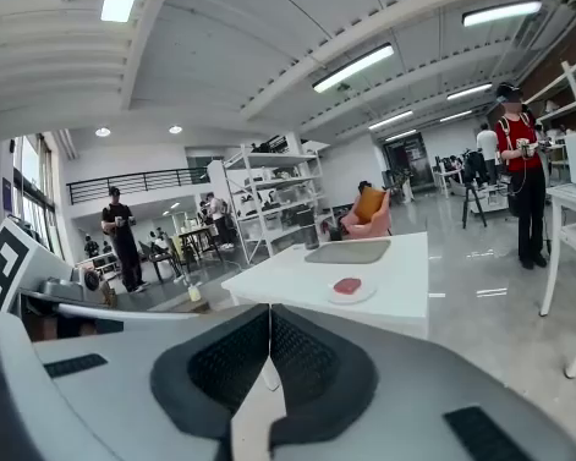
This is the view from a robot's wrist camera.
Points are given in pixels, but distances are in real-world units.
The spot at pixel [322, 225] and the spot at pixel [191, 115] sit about eleven feet from each other.
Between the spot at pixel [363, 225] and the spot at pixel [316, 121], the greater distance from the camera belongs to the spot at pixel [316, 121].
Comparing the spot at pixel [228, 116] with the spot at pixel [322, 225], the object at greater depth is the spot at pixel [322, 225].
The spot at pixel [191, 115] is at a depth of eight feet.
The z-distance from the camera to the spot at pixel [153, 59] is four feet.
